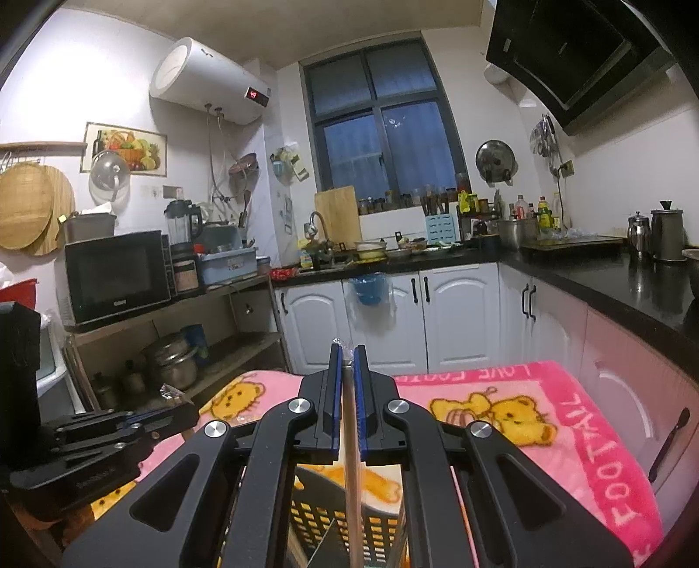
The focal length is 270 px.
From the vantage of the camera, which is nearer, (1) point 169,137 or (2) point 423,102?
(1) point 169,137

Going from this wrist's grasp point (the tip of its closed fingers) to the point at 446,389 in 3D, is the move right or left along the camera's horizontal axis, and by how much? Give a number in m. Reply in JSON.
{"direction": "right", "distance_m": 0.197}

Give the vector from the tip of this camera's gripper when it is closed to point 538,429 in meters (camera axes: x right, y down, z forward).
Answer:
(0.289, 0.179, 0.157)

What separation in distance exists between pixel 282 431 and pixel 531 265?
2.884ft

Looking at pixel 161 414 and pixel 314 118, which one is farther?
pixel 314 118

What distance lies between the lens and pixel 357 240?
74.20 inches

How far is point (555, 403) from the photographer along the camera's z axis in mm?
326

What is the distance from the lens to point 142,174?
104.8 centimetres

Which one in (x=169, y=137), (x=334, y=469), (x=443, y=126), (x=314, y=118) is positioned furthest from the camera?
(x=314, y=118)

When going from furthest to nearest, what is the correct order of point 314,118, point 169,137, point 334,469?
point 314,118
point 169,137
point 334,469

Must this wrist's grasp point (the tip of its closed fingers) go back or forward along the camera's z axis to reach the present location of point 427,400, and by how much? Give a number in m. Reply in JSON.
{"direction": "forward", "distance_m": 0.330}

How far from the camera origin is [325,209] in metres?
1.922

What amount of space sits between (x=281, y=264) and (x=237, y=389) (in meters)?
1.335

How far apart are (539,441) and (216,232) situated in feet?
5.222

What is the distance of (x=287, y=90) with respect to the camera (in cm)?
186.3

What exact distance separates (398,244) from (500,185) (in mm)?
854

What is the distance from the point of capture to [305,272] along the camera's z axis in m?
1.547

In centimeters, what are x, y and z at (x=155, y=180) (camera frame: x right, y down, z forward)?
(-107.6, -60.0, 113.7)

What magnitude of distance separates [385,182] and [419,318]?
1117 mm

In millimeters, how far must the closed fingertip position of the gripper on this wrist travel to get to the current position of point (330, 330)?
1403

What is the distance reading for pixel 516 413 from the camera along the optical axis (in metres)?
0.344

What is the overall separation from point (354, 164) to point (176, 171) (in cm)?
134.1

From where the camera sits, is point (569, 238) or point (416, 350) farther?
point (416, 350)

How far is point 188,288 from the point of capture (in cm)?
100.2

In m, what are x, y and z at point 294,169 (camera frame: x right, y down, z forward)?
(-0.418, -0.939, 1.973)

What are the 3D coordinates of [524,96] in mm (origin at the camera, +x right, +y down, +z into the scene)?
(1236, -1325, 1191)

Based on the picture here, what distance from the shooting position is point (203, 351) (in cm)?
116.0
